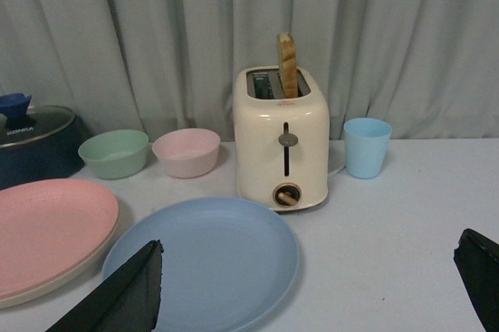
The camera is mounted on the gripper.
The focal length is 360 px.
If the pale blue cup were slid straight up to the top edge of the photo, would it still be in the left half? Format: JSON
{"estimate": "no"}
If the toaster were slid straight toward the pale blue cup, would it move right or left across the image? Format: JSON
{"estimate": "right"}
